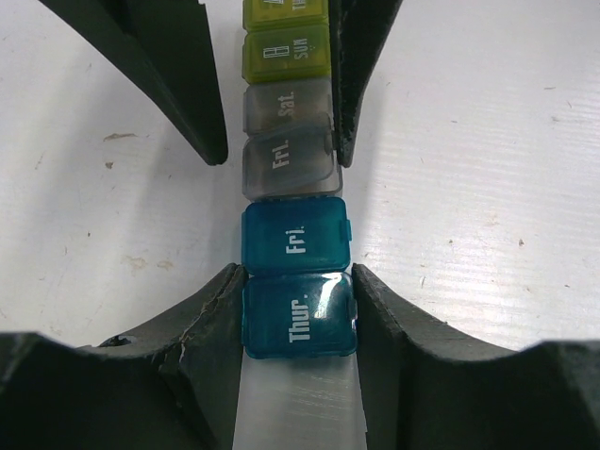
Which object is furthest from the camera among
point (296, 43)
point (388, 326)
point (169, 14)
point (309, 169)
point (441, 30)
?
point (441, 30)

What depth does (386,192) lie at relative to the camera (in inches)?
6.52

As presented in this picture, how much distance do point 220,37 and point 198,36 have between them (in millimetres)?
86

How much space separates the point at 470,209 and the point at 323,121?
2.94 inches

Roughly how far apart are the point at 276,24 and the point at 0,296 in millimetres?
172

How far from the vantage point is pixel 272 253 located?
13.3cm

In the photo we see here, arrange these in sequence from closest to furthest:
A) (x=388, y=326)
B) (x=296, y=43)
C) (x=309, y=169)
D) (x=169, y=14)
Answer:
(x=388, y=326) < (x=169, y=14) < (x=309, y=169) < (x=296, y=43)

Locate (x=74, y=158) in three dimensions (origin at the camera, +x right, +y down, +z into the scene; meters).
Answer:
(-0.112, -0.033, 0.182)

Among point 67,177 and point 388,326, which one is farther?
point 67,177

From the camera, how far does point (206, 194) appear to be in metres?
0.17

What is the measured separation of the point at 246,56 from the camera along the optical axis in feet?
0.54

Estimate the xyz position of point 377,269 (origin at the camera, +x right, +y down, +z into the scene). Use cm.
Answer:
(3.2, 1.9, 15.4)

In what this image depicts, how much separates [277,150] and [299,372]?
8.7 cm

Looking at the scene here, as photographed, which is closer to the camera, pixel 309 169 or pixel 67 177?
pixel 309 169

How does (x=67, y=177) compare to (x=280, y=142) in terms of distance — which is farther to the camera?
(x=67, y=177)

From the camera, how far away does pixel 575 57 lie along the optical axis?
0.18 metres

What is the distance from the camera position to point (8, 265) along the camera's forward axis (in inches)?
6.48

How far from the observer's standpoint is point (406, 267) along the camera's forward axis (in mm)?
154

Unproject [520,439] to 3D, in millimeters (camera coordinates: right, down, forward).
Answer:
(24, 23, 39)

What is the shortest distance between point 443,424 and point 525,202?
0.441 feet

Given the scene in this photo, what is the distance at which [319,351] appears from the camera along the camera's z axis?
0.401 ft

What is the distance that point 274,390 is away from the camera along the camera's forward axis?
0.14m
